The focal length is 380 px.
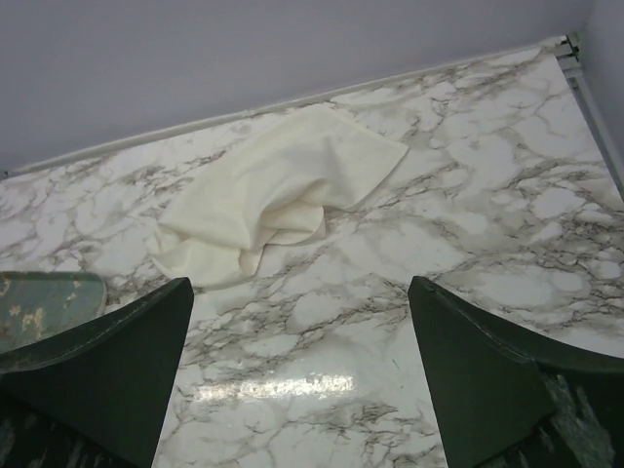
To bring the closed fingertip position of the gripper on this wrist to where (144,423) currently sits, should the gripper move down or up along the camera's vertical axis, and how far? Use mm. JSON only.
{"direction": "down", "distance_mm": 34}

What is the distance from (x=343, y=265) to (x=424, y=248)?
10.8 centimetres

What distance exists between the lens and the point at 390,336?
18.14 inches

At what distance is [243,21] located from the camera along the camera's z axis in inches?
22.27

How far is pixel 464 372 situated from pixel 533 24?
26.15 inches

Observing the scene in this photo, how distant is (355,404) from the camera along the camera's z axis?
17.29 inches

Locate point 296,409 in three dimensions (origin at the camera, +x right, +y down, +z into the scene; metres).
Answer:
(-0.021, 0.207, 0.455)

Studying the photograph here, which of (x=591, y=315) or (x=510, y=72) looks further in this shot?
(x=510, y=72)

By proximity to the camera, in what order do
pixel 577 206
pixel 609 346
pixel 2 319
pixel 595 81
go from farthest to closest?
pixel 2 319 > pixel 595 81 > pixel 577 206 > pixel 609 346

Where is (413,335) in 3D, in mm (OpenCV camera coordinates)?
(118, 118, 453)

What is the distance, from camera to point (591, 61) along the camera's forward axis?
56.1cm

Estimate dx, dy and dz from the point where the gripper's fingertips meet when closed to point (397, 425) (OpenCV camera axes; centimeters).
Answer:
(9.7, 18.9, 26.9)

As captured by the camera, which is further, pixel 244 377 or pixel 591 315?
pixel 244 377

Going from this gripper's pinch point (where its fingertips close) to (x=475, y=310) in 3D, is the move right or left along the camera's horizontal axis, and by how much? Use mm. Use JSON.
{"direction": "right", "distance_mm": 51}

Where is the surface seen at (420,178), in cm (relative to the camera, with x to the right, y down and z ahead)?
(15.0, -8.1, 54.3)

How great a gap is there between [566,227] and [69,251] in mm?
779

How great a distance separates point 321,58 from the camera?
24.56 inches

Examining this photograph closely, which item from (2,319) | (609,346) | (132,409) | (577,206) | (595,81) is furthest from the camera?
(2,319)

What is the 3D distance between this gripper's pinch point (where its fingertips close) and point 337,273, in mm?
370

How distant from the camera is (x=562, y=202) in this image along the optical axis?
1.547 feet

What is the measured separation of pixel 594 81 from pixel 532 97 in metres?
0.089

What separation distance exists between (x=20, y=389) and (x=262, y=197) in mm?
475

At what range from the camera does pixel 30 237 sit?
2.393 feet

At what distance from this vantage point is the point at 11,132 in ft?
2.513

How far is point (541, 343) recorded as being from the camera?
0.081 m

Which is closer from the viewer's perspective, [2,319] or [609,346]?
[609,346]

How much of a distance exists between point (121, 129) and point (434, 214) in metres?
0.631
